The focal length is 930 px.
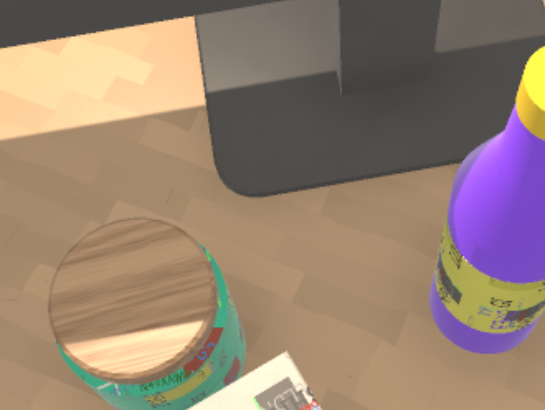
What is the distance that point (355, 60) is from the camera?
20.81 inches

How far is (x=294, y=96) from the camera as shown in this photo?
56.4 cm

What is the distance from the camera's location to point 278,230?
54.0cm

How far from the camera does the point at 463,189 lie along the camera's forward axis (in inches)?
14.95

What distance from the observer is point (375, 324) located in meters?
0.51

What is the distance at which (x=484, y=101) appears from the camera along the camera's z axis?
1.810 ft

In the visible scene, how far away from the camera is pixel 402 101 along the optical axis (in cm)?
55.6
